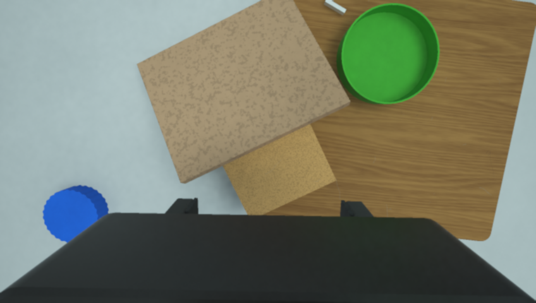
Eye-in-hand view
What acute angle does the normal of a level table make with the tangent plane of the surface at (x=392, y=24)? 90 deg
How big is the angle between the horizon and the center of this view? 83 deg
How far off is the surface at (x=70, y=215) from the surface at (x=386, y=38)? 351 mm
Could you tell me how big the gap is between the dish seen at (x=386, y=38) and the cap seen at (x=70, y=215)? 270 mm
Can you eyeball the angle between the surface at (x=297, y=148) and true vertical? 90 deg
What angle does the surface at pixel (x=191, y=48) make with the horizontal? 20 deg
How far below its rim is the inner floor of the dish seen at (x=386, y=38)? 17 mm
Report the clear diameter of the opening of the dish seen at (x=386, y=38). 85 mm
